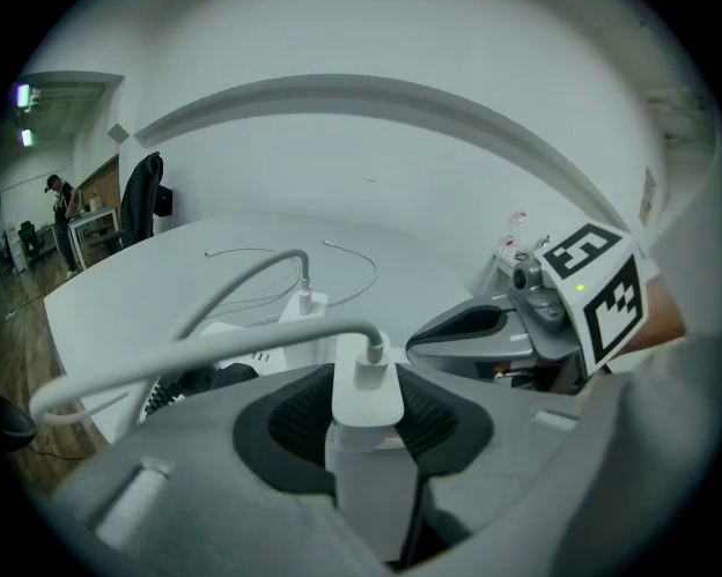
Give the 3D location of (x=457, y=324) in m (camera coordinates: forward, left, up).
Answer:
(0.154, -0.092, -0.035)

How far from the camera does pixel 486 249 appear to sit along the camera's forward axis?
960 millimetres

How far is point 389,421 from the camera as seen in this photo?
8.1cm

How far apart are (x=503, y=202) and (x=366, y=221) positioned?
0.862 metres

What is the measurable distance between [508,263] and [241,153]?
1.845 metres

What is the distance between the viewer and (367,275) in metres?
0.388

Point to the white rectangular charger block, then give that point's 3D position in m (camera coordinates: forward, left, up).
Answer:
(365, 383), at (0.090, -0.002, -0.052)

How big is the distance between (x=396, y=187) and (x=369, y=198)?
6.43 inches

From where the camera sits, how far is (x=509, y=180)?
74.1 cm

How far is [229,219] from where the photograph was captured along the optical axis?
0.660 m

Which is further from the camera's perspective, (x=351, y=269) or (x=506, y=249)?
(x=506, y=249)

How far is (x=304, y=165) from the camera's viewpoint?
0.884m

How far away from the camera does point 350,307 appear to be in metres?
0.280

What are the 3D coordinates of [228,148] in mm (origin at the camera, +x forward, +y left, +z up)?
(841, 941, 983)

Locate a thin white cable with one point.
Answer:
(231, 345)

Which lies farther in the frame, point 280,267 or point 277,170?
point 277,170

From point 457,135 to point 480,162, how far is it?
19.8 centimetres

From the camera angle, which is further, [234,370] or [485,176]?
[485,176]

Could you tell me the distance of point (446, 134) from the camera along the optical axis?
0.697 meters
